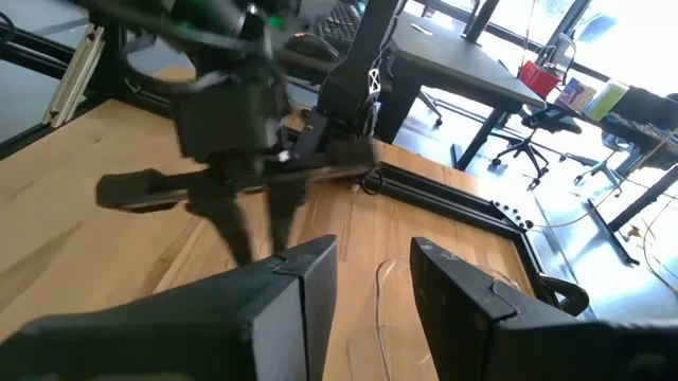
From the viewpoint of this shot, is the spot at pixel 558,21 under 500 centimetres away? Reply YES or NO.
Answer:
YES
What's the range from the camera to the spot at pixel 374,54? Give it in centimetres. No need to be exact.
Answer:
47
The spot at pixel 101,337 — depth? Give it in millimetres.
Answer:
35
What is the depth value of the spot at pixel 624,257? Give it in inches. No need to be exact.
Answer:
95
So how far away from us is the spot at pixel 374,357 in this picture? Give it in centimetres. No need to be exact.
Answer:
36
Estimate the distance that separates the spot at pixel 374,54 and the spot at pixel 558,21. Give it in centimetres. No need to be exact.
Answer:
320
